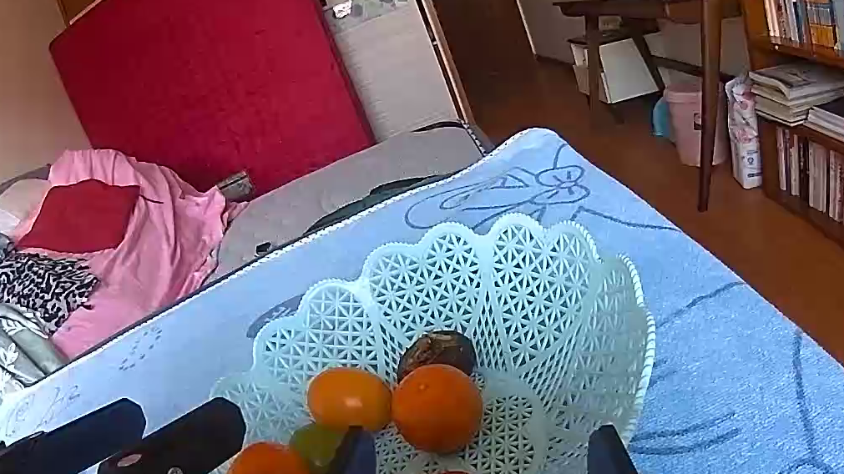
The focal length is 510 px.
Not the length, the width: how wide is the orange at 438,405?
Answer: My estimate is 38 millimetres.
Quick one: depth of the pale lattice basket?
Answer: The pale lattice basket sits about 237 millimetres away.
